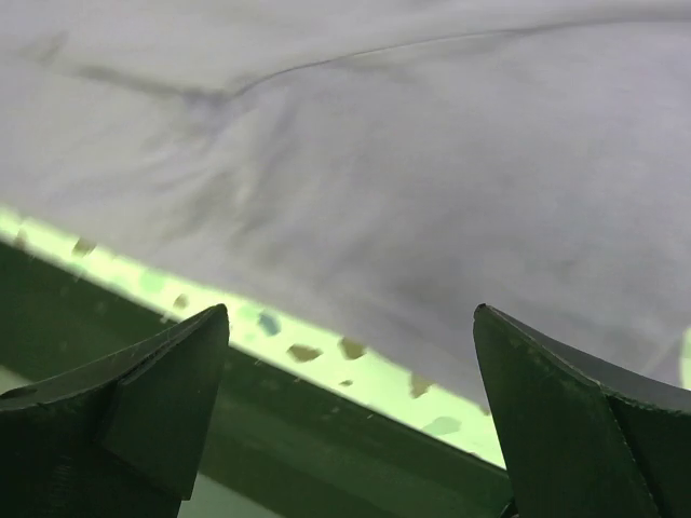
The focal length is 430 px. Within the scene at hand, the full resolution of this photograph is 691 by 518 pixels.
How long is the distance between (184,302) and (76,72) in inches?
5.31

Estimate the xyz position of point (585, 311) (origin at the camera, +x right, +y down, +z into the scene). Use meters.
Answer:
(0.104, 0.021, 0.190)

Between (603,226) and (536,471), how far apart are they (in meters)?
0.12

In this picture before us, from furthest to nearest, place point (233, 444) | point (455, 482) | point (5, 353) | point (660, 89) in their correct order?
point (5, 353)
point (233, 444)
point (455, 482)
point (660, 89)

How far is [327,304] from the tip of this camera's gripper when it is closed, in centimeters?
7.8

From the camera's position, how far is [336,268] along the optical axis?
21.7cm

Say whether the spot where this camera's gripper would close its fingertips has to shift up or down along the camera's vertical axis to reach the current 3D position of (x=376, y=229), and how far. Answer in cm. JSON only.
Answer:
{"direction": "up", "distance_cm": 3.5}

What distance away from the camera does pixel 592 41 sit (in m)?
0.15

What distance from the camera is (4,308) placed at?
29.5 cm

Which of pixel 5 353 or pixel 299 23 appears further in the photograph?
pixel 5 353

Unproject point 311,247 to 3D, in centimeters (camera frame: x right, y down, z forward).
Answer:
(-2.2, -0.9, 21.7)

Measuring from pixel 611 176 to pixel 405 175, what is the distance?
3.29 inches

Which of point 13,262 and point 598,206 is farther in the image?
point 13,262

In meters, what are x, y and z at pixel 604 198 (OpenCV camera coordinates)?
(0.102, -0.028, 0.172)

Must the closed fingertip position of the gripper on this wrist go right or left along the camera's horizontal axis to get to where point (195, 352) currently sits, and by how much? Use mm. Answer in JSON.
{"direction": "left", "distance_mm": 43}

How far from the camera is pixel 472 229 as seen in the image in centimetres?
19.1

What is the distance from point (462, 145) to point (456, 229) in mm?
37

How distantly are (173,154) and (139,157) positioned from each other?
0.071 feet

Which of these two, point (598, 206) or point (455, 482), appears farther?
point (455, 482)

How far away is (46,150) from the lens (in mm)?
242

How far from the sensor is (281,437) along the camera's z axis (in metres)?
0.26

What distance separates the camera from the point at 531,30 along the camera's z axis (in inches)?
6.27

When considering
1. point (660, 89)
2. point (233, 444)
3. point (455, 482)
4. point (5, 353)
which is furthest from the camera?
point (5, 353)

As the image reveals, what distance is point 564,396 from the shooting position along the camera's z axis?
86 mm

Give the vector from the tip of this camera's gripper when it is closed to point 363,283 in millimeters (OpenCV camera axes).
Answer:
(6, -9, 66)

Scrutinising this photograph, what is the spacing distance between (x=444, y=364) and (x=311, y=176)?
0.12m

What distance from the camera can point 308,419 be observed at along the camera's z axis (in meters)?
0.25
